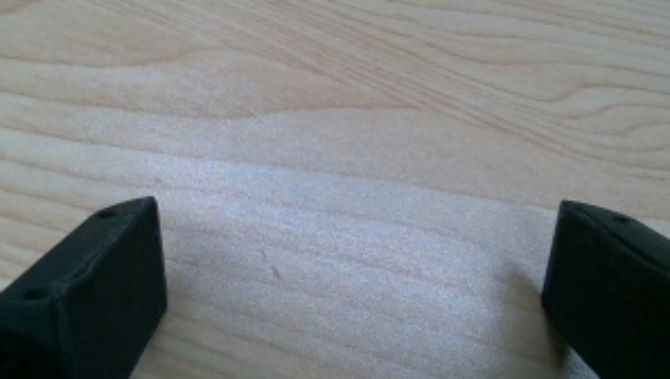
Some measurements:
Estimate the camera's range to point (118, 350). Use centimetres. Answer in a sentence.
Point (118, 350) appears at a camera distance of 7.1 cm.
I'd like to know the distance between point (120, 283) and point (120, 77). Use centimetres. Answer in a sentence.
The 3D distance between point (120, 283) and point (120, 77) comes to 7.5 cm.
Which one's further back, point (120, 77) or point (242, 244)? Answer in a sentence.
Of point (120, 77) and point (242, 244), the one sitting further away is point (120, 77).
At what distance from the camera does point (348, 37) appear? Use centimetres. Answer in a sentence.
The camera sees point (348, 37) at a depth of 13.9 cm.
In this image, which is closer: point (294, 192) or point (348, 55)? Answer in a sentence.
Of point (294, 192) and point (348, 55), the one in front from the camera's view is point (294, 192).
